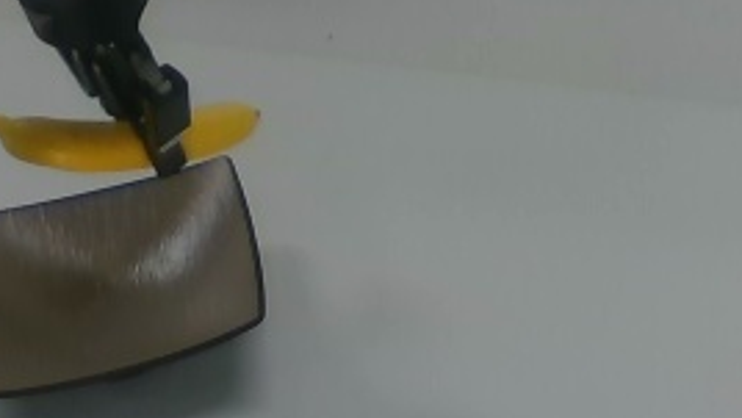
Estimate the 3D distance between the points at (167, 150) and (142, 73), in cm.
8.2
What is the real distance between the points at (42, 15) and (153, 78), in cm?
7.5
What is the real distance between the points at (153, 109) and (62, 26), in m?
0.073
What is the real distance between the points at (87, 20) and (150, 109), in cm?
6.7
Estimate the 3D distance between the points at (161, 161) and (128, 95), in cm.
5.6
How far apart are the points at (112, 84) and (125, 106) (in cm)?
1.8
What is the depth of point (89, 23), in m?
0.989
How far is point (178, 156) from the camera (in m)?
1.088
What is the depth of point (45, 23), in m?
0.992
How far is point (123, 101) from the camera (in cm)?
104.3
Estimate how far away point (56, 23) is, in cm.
98.8
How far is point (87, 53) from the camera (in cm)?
105.1
